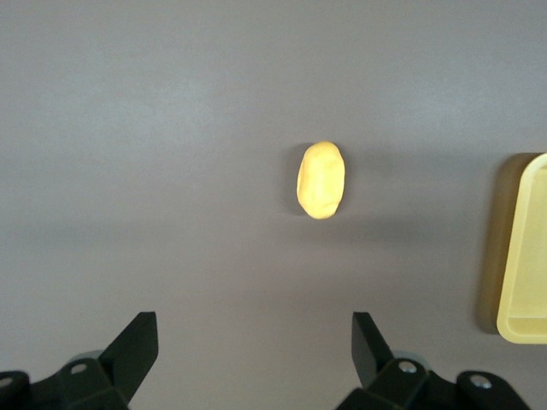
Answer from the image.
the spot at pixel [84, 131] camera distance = 42.5 cm.
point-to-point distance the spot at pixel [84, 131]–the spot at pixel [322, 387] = 49.2 cm.
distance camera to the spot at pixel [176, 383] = 50.1 cm.
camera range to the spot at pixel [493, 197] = 42.6 cm.
